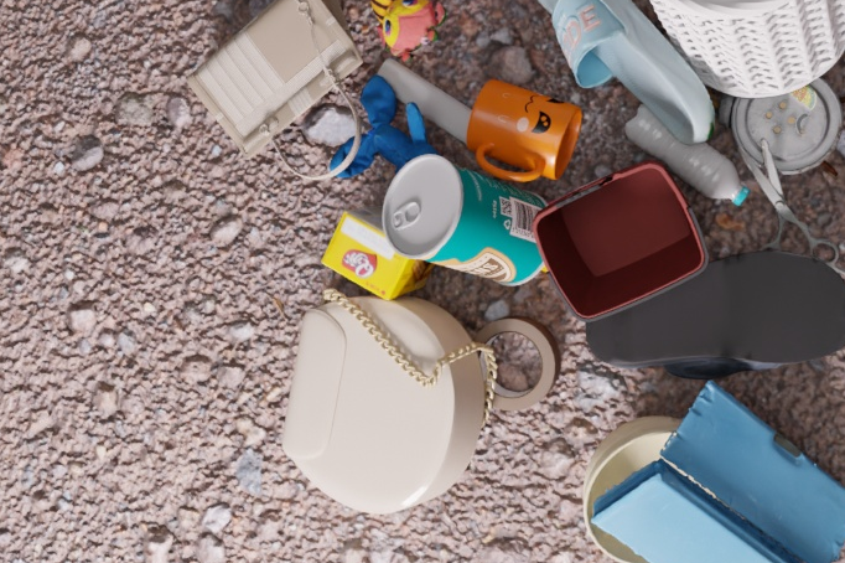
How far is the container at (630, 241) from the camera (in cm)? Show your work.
Edge pixels: (548, 272), (688, 207)
Physical size ≈ 14.4 cm
Size in the image = √((688 − 548)² + (272 − 207)²) = 154 px
Focal length ≈ 1140 px
Distance = focal length × physical size / size in the image = 1140 × 14.4 / 154 = 106.6 cm
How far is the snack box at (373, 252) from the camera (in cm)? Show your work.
Edge pixels: (334, 231), (423, 284)
Physical size ≈ 10.7 cm
Size in the image = √((423 − 334)² + (284 − 231)²) = 104 px
Distance = focal length × physical size / size in the image = 1140 × 10.7 / 104 = 117.3 cm
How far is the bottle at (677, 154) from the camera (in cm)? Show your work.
Edge pixels: (633, 117), (746, 198)
Physical size ≈ 13.8 cm
Size in the image = √((746 − 633)² + (198 − 117)²) = 139 px
Distance = focal length × physical size / size in the image = 1140 × 13.8 / 139 = 113.2 cm
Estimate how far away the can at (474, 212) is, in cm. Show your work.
Edge pixels: (381, 213), (543, 259)
Physical size ≈ 16.5 cm
Size in the image = √((543 − 381)² + (259 − 213)²) = 168 px
Distance = focal length × physical size / size in the image = 1140 × 16.5 / 168 = 112.0 cm
